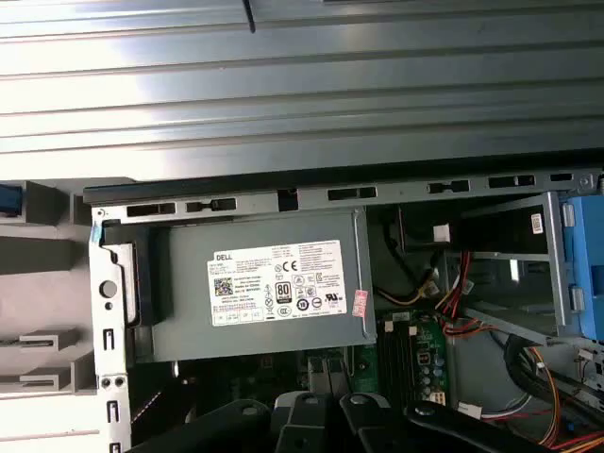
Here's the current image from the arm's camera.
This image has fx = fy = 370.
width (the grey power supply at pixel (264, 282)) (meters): 0.078
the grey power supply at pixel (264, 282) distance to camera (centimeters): 21.4
